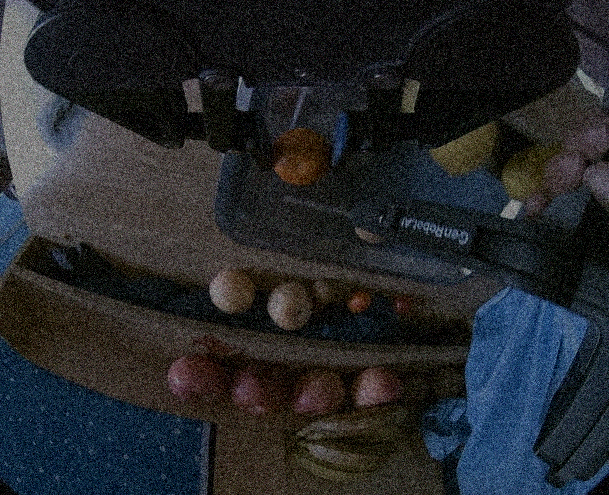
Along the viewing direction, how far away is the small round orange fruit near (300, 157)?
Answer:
5.2 inches
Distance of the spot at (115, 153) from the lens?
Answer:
7.9 inches
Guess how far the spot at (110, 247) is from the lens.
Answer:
10.6 inches
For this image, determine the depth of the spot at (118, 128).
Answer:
7.4 inches
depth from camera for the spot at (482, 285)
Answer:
13.4 inches
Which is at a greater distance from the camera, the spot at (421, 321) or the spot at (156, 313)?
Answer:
the spot at (421, 321)
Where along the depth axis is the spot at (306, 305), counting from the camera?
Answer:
11.5 inches
